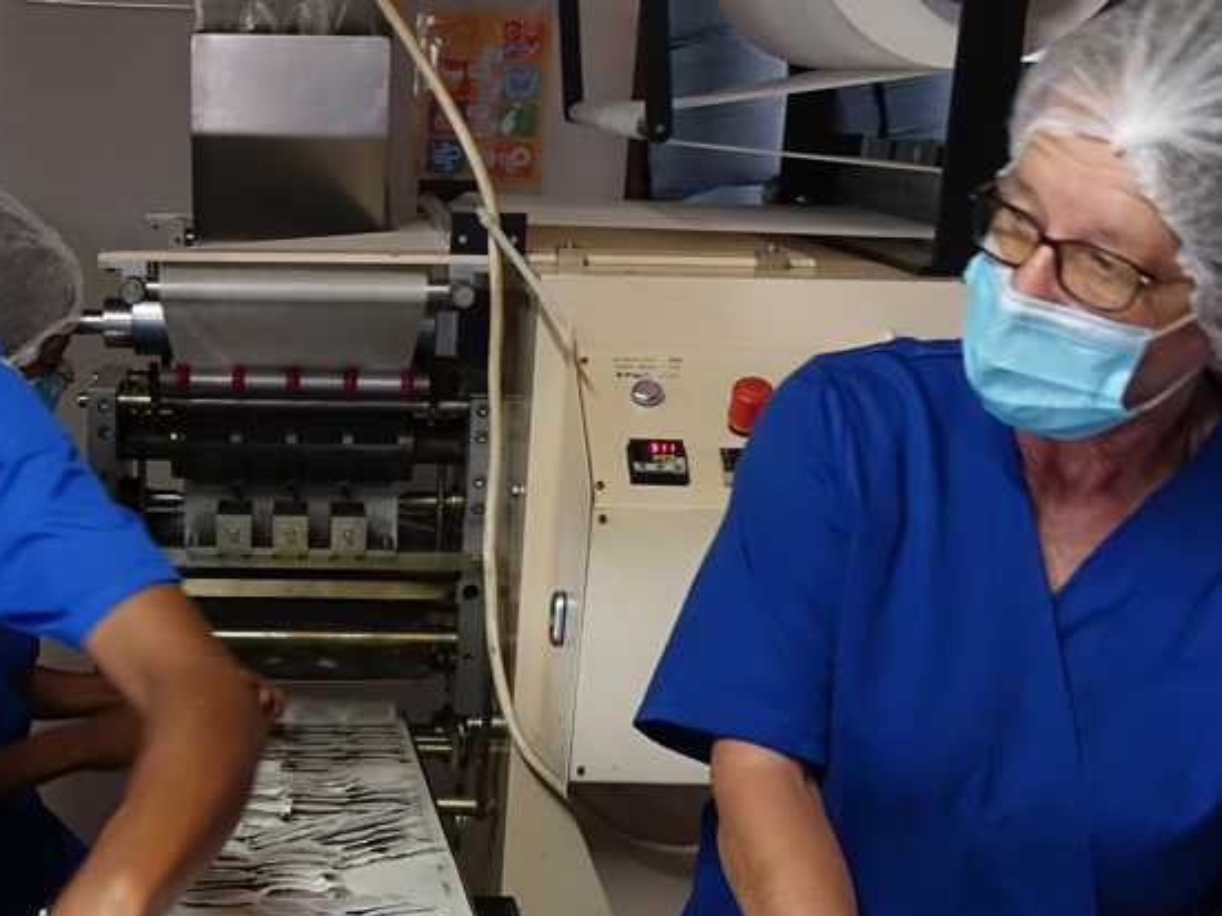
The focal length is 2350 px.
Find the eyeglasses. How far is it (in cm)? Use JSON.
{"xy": [1067, 258], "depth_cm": 179.1}
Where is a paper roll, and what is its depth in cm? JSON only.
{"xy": [293, 318], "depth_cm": 231.7}
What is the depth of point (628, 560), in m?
2.238
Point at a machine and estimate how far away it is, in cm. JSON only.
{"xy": [318, 469], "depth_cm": 246.6}
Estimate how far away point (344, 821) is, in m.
2.188
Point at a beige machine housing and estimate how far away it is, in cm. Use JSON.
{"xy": [684, 393], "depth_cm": 231.0}
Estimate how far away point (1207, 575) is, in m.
1.853
